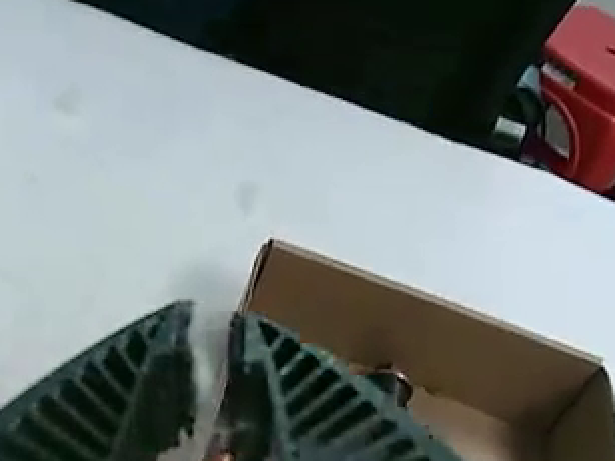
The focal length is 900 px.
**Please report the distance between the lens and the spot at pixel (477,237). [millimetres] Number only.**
529

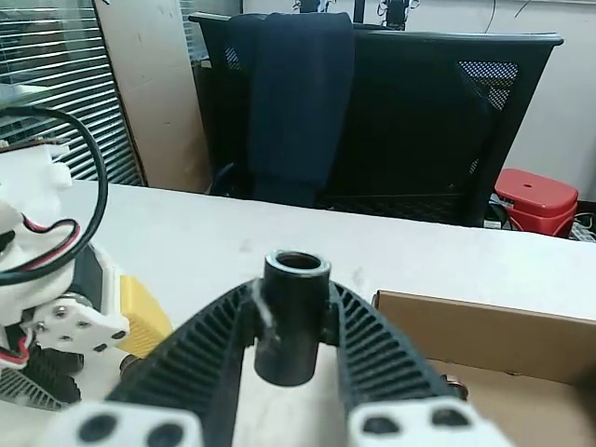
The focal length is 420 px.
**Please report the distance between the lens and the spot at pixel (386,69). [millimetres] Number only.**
534

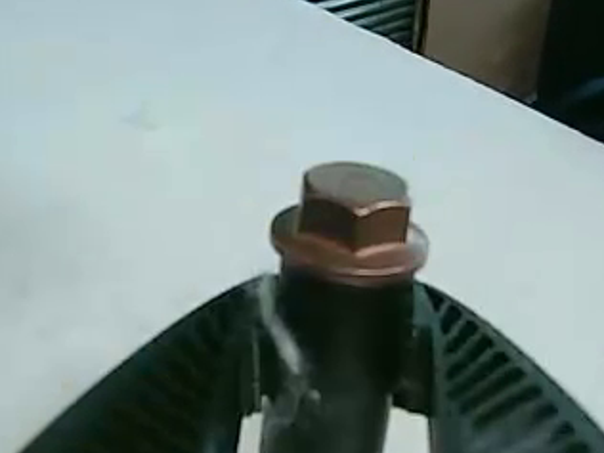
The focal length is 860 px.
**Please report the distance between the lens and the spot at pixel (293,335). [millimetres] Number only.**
128

